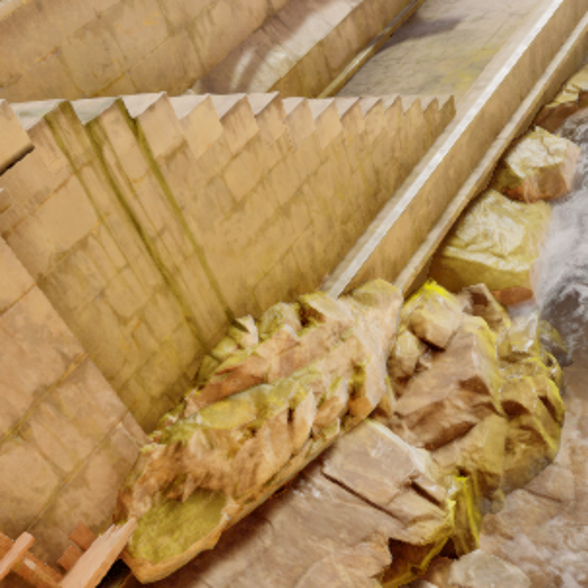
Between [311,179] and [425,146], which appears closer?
[311,179]

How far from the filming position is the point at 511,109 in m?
8.69

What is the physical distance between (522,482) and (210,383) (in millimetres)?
2956

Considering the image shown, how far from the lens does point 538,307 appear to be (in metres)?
7.31

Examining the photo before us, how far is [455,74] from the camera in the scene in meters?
8.71

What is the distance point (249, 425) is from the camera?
4779 millimetres

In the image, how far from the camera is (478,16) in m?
9.88

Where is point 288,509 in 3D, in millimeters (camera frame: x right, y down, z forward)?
(-68, 1747, 4938)

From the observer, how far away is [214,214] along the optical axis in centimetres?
479

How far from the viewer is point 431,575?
17.0 feet

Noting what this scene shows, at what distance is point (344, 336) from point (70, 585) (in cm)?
307

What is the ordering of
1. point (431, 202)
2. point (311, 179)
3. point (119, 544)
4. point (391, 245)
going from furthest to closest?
point (431, 202)
point (391, 245)
point (311, 179)
point (119, 544)

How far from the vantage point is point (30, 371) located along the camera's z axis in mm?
3601

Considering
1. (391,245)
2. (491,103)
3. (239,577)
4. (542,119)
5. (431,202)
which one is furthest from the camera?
(542,119)

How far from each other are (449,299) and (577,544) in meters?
2.77

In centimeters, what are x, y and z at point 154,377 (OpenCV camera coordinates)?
(-107, 63, 453)

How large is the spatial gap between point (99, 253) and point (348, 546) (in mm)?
2894

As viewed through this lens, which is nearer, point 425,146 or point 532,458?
point 532,458

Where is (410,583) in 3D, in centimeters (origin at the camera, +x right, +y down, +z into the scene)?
(92, 236, 507)

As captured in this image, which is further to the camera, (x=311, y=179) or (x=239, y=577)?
(x=311, y=179)

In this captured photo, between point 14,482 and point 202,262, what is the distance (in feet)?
6.87

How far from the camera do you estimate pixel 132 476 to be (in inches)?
173

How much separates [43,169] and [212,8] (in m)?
5.25
